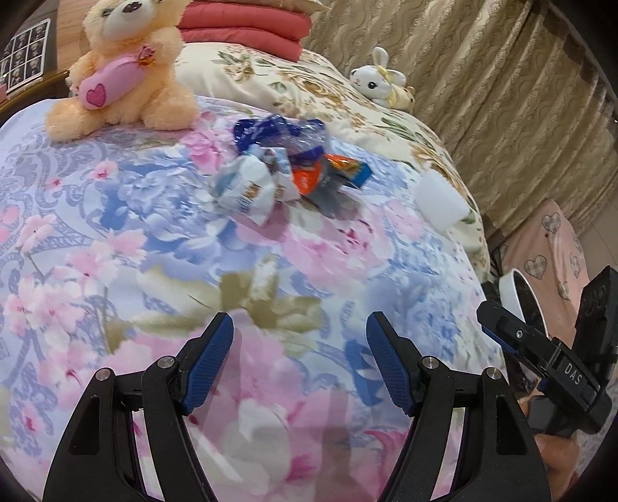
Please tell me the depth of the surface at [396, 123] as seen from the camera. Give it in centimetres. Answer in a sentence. The camera's distance to the surface at [396, 123] comes out to 51.1 cm.
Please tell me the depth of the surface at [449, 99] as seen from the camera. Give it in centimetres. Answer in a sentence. The camera's distance to the surface at [449, 99] comes out to 101.6 cm.
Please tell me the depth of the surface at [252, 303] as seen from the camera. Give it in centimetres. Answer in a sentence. The camera's distance to the surface at [252, 303] comes out to 14.0 cm.
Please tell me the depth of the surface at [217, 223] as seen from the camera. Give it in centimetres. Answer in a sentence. The camera's distance to the surface at [217, 223] comes out to 16.6 cm.
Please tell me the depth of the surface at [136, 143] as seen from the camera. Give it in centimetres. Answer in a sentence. The camera's distance to the surface at [136, 143] comes out to 18.7 cm.
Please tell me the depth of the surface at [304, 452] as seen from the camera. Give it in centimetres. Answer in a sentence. The camera's distance to the surface at [304, 452] comes out to 9.5 cm.
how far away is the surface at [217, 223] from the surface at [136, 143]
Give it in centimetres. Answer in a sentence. Measured in 3D, the distance from the surface at [136, 143] to the surface at [217, 223] is 14.3 cm.
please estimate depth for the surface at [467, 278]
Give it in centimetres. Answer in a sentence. From where the picture was taken, the surface at [467, 278] is about 25.5 cm away.
